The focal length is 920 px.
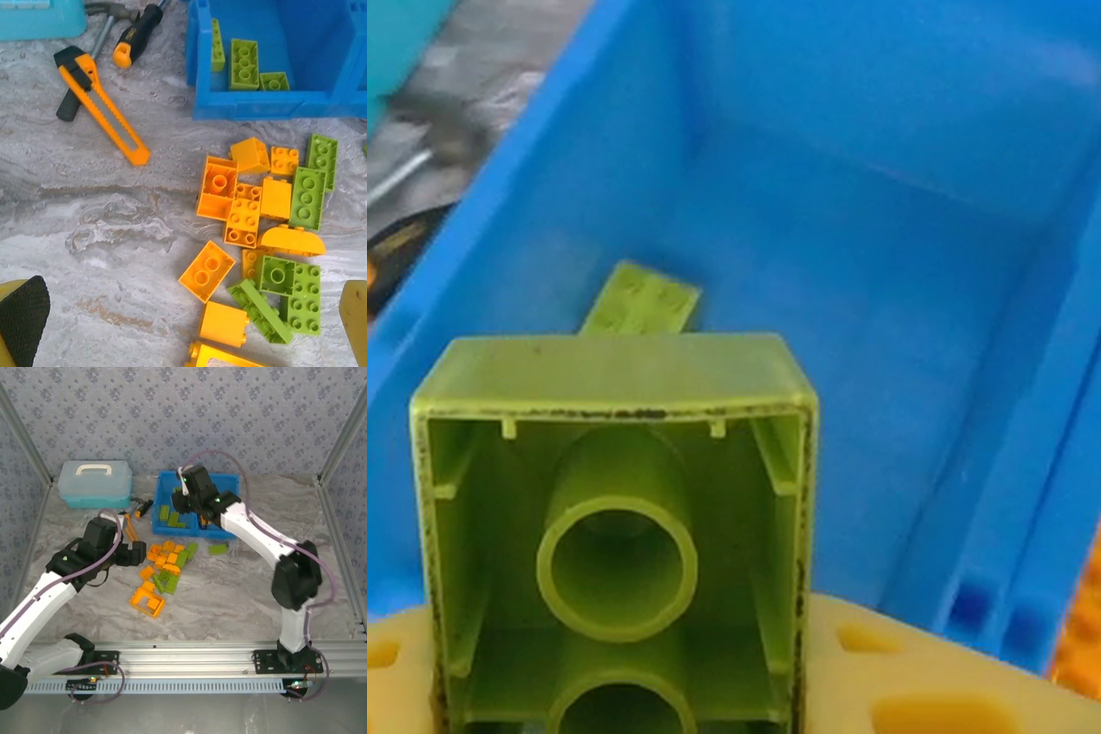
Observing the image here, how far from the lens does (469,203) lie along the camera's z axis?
0.23 metres

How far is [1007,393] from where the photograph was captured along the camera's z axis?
235 mm

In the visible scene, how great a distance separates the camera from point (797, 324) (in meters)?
0.33

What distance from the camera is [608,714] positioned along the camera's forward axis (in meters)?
0.09

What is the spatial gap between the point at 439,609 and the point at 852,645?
36mm

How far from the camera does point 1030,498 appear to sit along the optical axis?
201 mm

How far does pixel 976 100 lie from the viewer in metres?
0.30

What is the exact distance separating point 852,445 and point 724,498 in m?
0.24

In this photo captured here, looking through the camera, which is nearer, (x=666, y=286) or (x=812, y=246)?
(x=666, y=286)

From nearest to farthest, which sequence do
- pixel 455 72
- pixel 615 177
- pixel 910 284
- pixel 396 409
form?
1. pixel 396 409
2. pixel 615 177
3. pixel 910 284
4. pixel 455 72

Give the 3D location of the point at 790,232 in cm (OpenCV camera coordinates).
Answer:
(2.0, -5.0, 34.6)

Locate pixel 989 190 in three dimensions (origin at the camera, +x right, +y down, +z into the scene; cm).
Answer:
(8.8, -6.3, 33.5)

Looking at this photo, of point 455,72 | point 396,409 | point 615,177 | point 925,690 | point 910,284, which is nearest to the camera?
point 925,690

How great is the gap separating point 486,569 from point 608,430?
1.8 centimetres

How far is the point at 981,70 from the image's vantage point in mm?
286

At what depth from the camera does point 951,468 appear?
29.8 centimetres

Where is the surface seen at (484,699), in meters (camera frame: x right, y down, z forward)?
(-0.022, 0.029, 0.081)

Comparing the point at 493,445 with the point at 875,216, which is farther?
the point at 875,216

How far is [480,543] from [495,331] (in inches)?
7.16

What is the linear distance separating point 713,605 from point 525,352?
29 mm

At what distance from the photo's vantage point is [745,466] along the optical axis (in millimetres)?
84

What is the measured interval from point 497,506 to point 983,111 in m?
0.26

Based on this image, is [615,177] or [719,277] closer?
[615,177]
